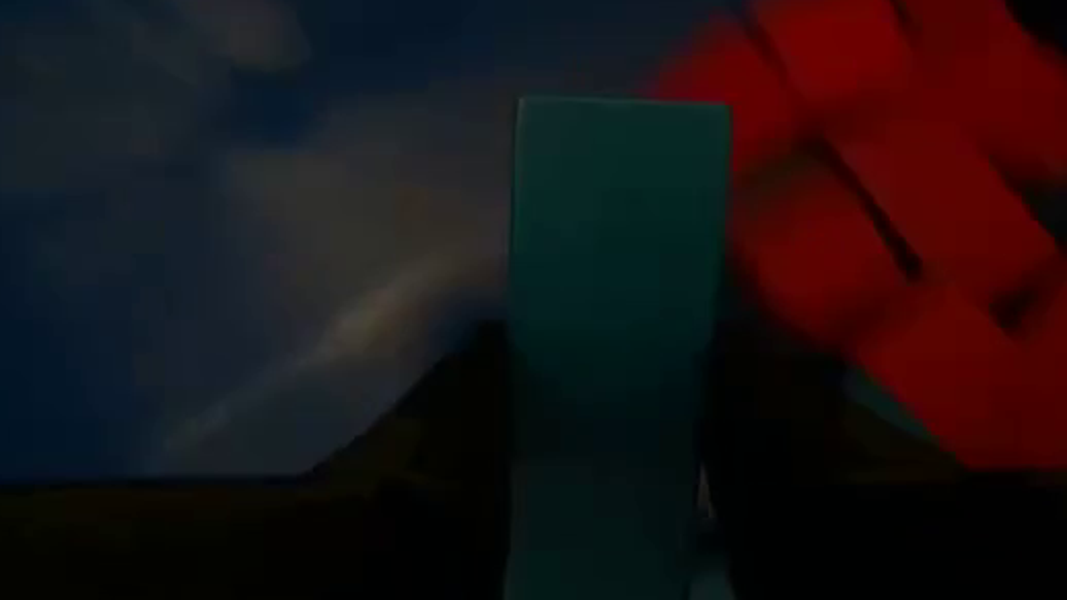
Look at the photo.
Question: Let me know whether the red block at (977,240) exceeds 5 cm in width. Answer yes or no.
Answer: No.

Question: What's the real length of the red block at (977,240), longest dimension, in cm?
Answer: Based on the photo, the length of the red block at (977,240) is estimated at 5.1 cm.

